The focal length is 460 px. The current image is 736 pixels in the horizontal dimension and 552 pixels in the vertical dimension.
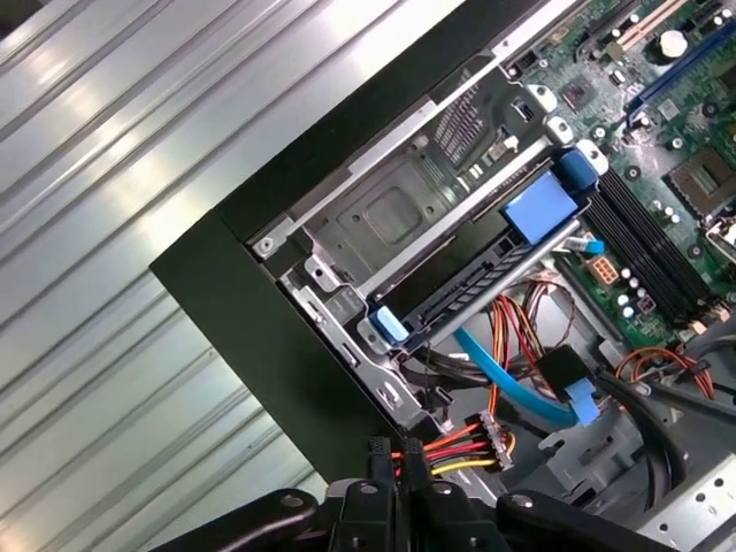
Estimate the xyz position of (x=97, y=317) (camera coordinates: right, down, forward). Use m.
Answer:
(-0.216, 0.029, 0.359)

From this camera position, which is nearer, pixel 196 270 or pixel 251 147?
pixel 196 270

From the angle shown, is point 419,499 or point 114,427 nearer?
point 419,499

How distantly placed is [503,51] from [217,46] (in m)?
0.259

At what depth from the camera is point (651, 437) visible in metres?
0.263

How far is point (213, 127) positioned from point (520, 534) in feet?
1.143

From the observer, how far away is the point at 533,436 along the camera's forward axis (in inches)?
13.67

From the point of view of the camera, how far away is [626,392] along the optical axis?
11.22 inches

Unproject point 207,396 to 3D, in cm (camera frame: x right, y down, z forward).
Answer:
(-12.7, 9.0, 35.9)

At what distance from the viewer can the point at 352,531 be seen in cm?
8.8

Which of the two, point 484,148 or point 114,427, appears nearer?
point 484,148

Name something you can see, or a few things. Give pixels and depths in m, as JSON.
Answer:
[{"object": "disk", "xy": [483, 288], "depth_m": 0.208}]

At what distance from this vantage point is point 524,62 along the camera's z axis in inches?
12.99

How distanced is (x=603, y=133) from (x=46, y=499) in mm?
515

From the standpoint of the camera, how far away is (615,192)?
33.1 cm

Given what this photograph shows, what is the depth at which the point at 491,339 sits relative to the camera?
13.57 inches

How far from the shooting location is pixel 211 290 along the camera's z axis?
18.2 centimetres

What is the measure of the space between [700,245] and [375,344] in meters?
0.289
